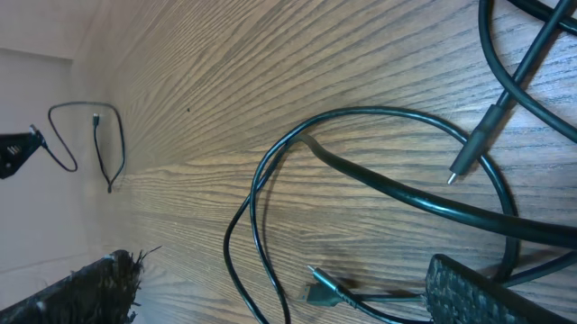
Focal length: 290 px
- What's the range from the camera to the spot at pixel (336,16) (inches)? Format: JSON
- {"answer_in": 7.8}
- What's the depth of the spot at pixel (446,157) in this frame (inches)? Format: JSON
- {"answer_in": 6.1}
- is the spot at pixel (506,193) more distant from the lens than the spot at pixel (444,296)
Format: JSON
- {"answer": true}
